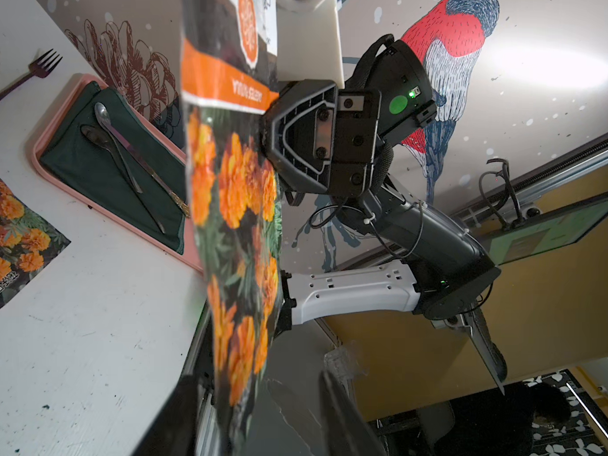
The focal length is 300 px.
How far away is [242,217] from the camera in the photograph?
9.7 centimetres

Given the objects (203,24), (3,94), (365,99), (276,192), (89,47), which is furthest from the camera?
(89,47)

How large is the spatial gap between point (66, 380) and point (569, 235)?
0.961m

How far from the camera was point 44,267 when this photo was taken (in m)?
0.298

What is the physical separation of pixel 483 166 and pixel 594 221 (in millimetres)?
228

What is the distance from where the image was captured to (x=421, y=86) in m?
0.260

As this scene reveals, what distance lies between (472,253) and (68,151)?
0.562 m

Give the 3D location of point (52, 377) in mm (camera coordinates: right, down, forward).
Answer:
(-250, 140, 267)

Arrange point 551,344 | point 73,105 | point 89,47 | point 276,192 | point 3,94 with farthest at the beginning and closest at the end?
point 551,344 > point 89,47 > point 73,105 > point 3,94 > point 276,192

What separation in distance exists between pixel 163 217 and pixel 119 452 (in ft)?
1.055

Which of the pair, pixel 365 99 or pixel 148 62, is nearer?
pixel 365 99

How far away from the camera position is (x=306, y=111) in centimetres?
16.6

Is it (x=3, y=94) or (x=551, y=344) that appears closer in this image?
(x=3, y=94)

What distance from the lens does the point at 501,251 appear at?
74.2 cm

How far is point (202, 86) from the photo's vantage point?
0.062 meters

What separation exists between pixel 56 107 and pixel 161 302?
0.328 metres

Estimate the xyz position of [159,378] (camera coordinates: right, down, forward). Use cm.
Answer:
(-19.1, 18.5, 37.5)

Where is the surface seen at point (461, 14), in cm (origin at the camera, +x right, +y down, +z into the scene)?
(28.1, -36.4, 57.9)

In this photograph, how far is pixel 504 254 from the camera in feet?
2.554

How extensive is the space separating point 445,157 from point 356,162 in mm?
586

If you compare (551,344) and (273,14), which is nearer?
(273,14)

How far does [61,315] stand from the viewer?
29.5cm

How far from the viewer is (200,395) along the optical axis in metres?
0.419
